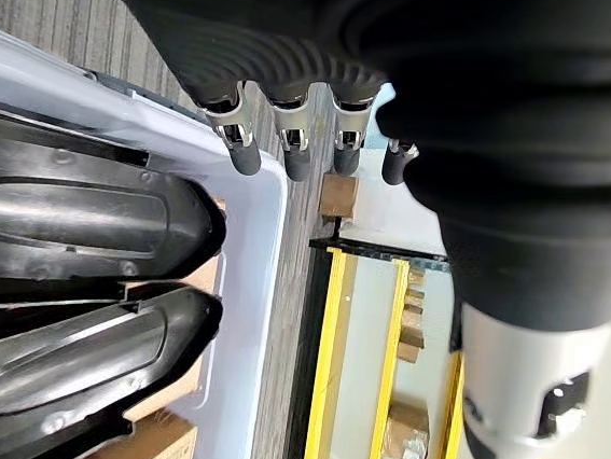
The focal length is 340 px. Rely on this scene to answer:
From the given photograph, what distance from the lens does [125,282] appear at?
289 millimetres

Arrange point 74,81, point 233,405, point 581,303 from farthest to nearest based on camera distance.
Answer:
point 233,405 > point 74,81 > point 581,303

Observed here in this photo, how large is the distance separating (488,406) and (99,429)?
33.9 cm

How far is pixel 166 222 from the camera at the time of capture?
34.9 cm

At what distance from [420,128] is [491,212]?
1.9 centimetres

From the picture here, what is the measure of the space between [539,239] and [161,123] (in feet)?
0.94

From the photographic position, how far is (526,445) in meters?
0.06

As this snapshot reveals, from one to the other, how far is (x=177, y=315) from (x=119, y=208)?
0.13m

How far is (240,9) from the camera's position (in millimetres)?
64

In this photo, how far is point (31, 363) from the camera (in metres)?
0.24

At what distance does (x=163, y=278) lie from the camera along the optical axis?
1.102 feet

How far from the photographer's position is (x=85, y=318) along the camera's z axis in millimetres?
276

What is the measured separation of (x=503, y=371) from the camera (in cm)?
5.8

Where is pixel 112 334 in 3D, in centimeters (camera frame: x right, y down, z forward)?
(-16.8, 9.2, 29.7)

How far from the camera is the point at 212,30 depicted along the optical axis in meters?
0.07

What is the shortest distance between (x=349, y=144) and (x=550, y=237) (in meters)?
0.12

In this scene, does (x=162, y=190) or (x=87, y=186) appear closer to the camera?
(x=87, y=186)

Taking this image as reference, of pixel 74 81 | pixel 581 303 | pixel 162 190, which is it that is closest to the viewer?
pixel 581 303

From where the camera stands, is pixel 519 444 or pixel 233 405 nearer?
pixel 519 444

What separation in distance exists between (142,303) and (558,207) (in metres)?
0.33

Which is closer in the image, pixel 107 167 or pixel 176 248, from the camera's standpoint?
pixel 107 167

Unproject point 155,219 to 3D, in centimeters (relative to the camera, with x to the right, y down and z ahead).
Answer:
(-14.7, -1.0, 33.7)

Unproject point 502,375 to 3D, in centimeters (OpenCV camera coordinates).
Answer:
(3.5, 2.6, 5.9)
